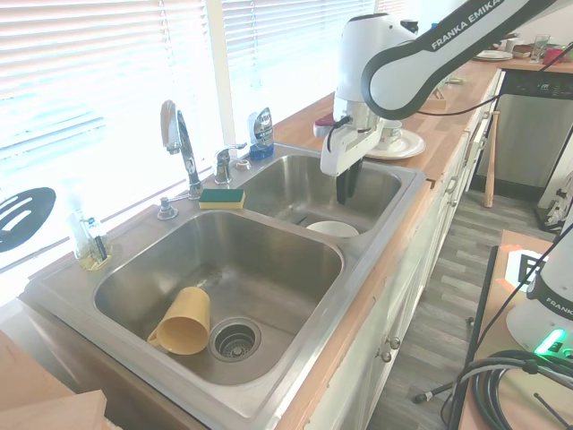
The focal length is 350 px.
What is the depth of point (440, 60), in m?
0.463
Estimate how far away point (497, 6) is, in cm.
41.9
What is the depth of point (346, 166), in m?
0.666
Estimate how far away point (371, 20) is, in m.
0.552
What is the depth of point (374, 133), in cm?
73.5
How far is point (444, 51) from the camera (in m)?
0.457
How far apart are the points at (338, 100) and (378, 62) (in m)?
0.143
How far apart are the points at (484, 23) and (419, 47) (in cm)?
7.6
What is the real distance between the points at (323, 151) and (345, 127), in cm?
6.0
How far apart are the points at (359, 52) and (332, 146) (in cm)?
15.6
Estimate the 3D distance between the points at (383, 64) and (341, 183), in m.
0.271
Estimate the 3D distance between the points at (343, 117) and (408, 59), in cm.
17.9
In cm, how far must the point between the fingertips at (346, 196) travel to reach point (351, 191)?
1.9
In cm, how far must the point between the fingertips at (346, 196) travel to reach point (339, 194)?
3.4
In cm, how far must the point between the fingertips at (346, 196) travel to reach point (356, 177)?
4.6
